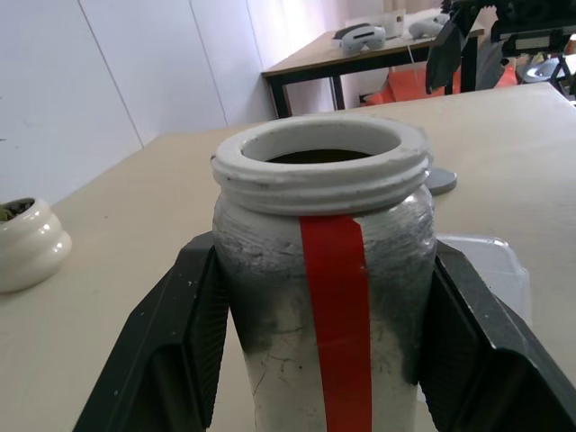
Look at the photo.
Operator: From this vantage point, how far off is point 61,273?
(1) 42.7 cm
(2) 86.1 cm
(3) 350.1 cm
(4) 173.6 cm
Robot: 1
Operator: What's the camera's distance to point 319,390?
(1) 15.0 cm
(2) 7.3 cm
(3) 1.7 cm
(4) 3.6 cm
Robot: 2
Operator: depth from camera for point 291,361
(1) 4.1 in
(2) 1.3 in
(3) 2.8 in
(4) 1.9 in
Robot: 3
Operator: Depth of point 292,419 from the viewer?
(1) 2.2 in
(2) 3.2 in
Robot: 2
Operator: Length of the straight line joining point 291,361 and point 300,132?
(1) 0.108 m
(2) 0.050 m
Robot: 2
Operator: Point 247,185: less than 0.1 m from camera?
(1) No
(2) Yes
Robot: 2
